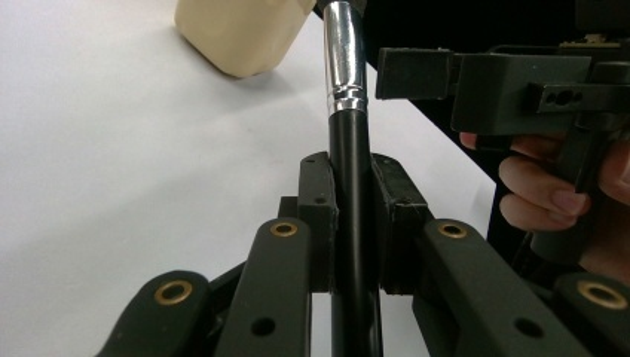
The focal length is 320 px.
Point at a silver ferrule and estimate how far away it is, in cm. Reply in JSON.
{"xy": [342, 18], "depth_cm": 9.8}
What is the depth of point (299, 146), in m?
0.27
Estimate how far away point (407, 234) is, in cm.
7.9
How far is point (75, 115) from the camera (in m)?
0.18
